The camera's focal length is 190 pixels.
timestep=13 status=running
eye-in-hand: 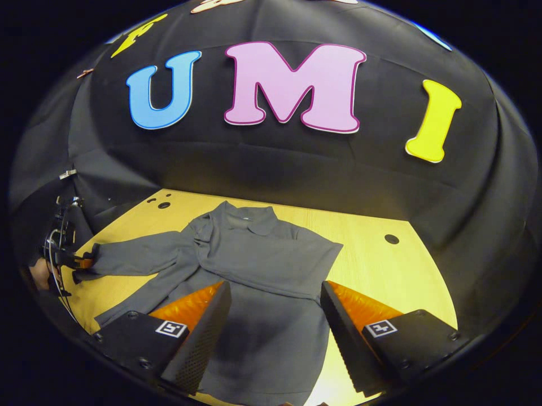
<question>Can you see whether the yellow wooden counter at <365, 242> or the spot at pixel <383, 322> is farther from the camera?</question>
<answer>the yellow wooden counter at <365, 242></answer>
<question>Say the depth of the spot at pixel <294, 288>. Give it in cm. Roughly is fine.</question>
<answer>32 cm</answer>
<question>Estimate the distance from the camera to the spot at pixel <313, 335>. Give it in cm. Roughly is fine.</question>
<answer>23 cm</answer>
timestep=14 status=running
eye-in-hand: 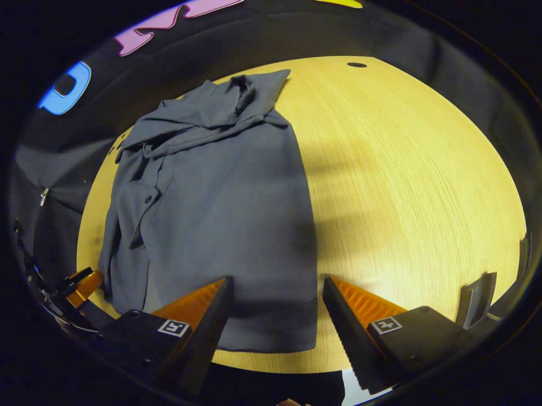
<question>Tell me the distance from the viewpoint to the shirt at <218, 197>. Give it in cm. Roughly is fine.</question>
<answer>21 cm</answer>
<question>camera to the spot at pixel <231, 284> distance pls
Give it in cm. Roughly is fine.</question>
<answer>15 cm</answer>
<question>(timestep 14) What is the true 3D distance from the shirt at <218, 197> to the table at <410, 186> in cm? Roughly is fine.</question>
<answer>22 cm</answer>
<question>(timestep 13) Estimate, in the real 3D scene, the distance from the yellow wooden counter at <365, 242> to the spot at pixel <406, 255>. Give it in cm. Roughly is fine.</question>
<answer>15 cm</answer>
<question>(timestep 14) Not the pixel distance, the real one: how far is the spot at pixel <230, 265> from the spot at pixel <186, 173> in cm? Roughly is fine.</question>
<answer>17 cm</answer>
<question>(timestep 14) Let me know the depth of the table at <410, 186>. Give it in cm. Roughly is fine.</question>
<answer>15 cm</answer>
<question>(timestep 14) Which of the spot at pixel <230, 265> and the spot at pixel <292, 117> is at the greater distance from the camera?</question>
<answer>the spot at pixel <292, 117></answer>
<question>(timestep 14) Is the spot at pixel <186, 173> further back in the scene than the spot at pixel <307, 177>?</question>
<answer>yes</answer>
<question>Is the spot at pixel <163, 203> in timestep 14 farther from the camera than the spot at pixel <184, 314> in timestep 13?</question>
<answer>yes</answer>
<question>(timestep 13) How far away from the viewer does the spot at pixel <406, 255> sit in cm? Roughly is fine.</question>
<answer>41 cm</answer>
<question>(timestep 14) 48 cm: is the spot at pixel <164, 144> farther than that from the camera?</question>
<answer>no</answer>
